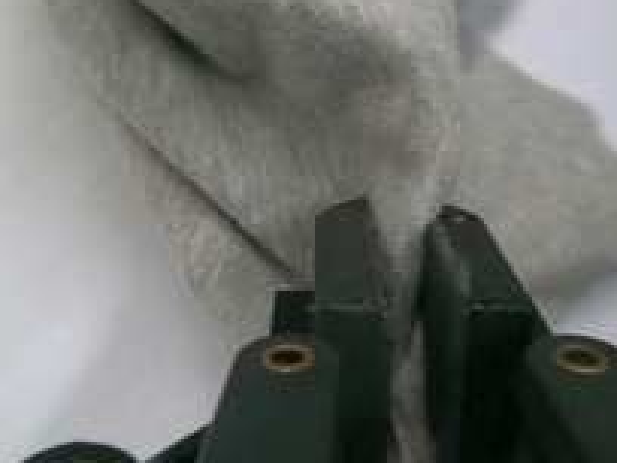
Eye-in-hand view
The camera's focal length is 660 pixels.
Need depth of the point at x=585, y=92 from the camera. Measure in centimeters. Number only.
17.7
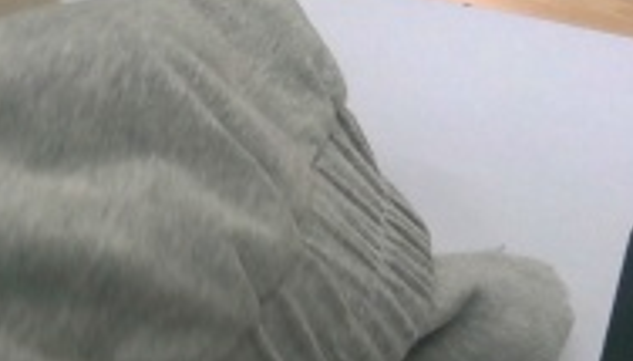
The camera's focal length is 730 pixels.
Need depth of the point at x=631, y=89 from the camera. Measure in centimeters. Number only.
35.2
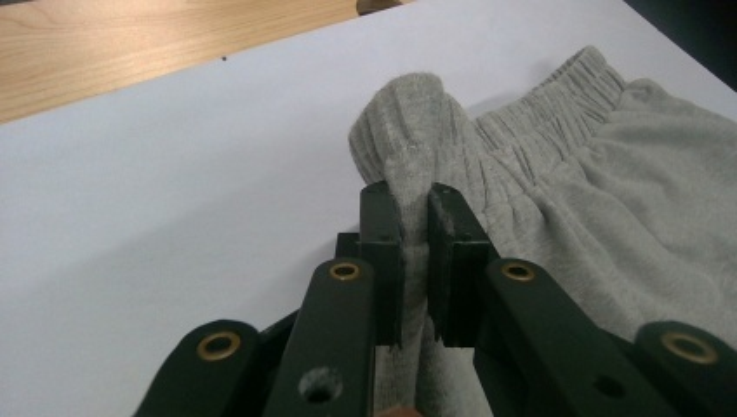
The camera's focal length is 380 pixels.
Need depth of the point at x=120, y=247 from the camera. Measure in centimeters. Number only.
15.1
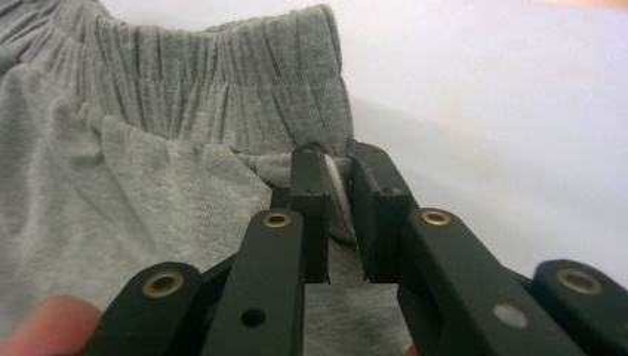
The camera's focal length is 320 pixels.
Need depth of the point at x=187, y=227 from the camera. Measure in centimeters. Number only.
12.5
